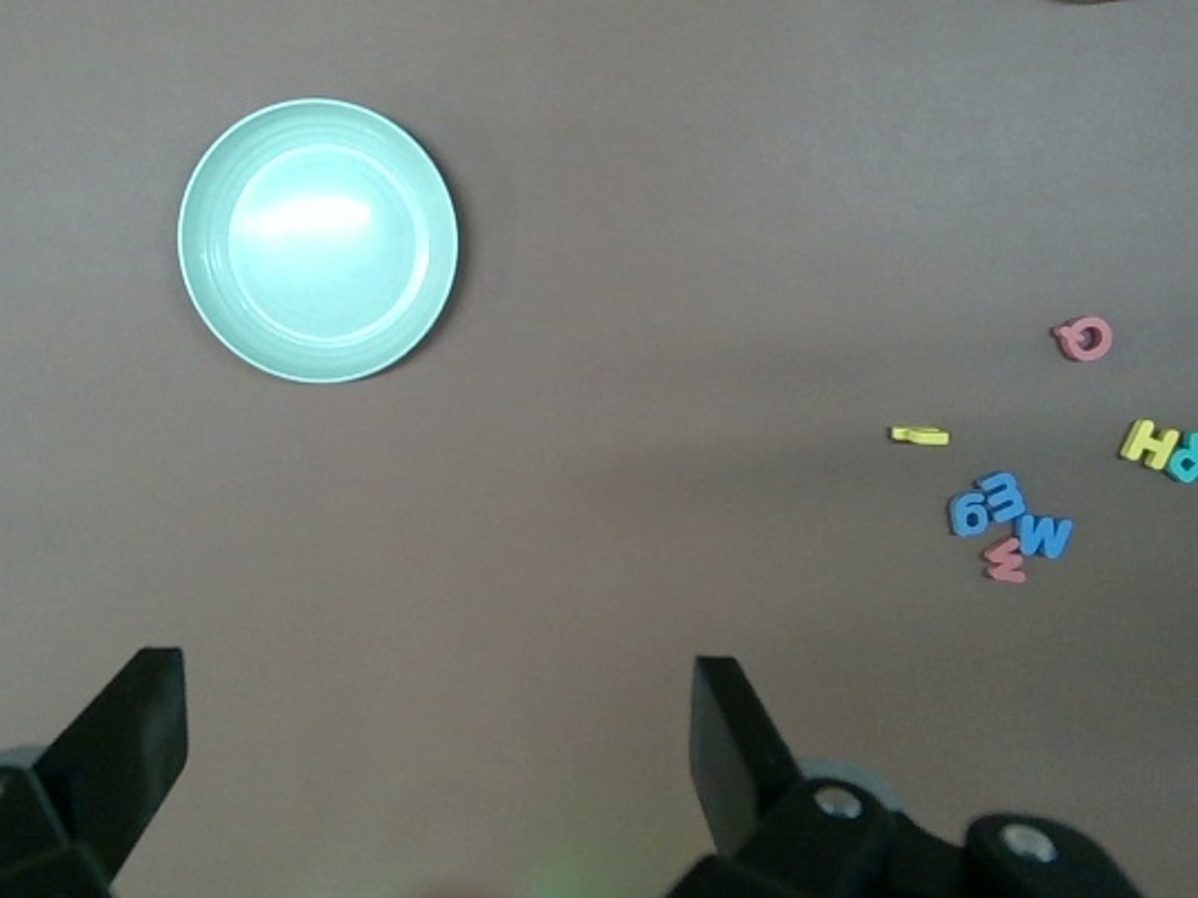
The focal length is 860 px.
The real width of the green plate is roughly 20 cm.
Looking through the camera, the green plate is about 63 cm away.
